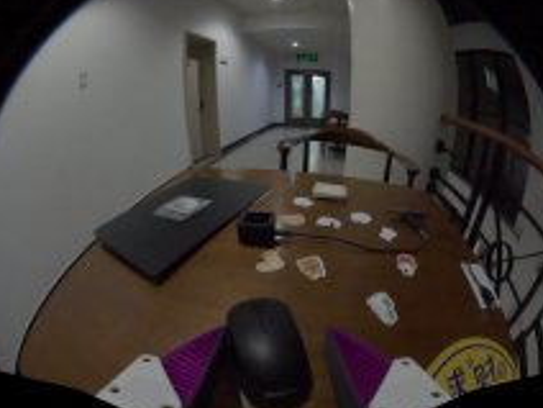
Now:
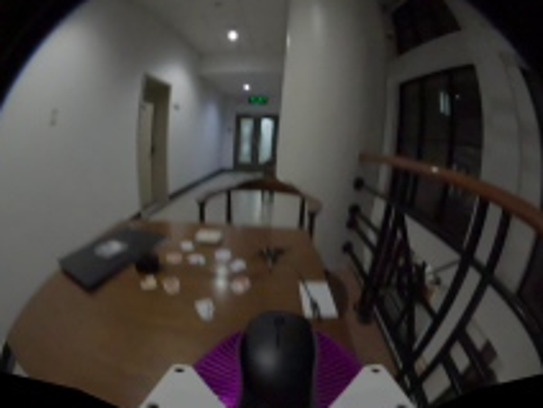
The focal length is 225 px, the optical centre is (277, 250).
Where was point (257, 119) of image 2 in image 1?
[308, 75]
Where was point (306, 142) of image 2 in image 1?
[385, 96]
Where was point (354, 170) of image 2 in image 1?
[435, 132]
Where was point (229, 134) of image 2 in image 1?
[279, 90]
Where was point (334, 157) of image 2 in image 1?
[416, 116]
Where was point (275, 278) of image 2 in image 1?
[436, 256]
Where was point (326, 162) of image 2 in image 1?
[408, 120]
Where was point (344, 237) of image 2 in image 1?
hidden
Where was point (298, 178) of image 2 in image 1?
[377, 133]
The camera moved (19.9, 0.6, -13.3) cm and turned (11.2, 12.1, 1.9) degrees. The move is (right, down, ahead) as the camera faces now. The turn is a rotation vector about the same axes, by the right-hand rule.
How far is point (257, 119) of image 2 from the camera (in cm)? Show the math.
Match in image 1: (308, 75)
Lens distortion: too large to triangulate
Depth ≈ 603.3 cm
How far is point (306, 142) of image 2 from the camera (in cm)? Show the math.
Match in image 1: (385, 96)
Lens distortion: too large to triangulate
Depth ≈ 143.1 cm
